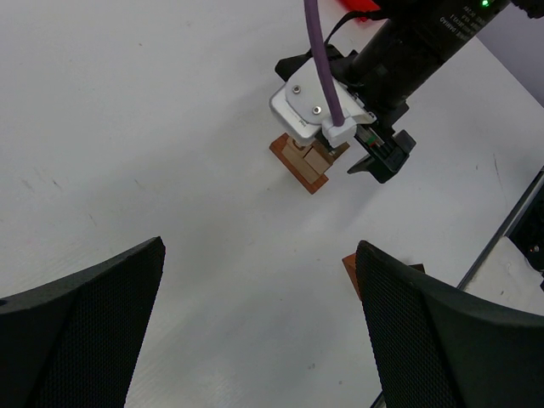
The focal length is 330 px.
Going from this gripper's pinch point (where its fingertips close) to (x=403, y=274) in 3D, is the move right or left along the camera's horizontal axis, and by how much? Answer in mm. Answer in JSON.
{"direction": "right", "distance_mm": 46}

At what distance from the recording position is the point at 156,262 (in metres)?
0.143

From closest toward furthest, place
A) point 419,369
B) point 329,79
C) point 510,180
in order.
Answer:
point 419,369, point 329,79, point 510,180

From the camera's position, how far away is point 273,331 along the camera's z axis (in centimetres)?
38.7

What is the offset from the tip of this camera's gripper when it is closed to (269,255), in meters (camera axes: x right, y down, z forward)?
(0.004, 0.044, 0.265)

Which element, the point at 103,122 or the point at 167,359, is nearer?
the point at 167,359

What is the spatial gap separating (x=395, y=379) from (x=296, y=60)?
25.7 centimetres

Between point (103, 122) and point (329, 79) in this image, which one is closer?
point (329, 79)

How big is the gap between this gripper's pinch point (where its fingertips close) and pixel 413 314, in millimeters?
77

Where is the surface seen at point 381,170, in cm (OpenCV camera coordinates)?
(9.3, -3.0, 27.9)

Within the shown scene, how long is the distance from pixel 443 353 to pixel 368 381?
15.05 inches

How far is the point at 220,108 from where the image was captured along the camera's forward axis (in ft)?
1.516

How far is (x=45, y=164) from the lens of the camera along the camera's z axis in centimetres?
37.5

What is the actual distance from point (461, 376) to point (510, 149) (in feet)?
2.259

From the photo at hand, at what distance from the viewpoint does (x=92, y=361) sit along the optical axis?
93 mm

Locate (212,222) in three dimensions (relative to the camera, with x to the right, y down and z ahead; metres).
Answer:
(-0.072, 0.020, 0.408)

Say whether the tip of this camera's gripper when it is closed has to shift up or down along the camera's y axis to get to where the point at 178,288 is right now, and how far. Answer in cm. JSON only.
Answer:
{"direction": "down", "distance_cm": 7.5}

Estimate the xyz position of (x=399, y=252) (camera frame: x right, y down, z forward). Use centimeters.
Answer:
(18.1, 6.6, 46.9)

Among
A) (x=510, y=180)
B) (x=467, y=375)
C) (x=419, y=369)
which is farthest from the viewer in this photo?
(x=510, y=180)

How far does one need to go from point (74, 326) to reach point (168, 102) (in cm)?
40.5

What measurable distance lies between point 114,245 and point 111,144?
0.126m

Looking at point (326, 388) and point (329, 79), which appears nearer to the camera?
point (329, 79)

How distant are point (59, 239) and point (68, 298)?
1.065ft

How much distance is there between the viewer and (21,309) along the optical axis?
72 millimetres

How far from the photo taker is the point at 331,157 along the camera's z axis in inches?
15.26

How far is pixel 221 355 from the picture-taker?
0.363m

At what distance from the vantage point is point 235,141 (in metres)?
0.452
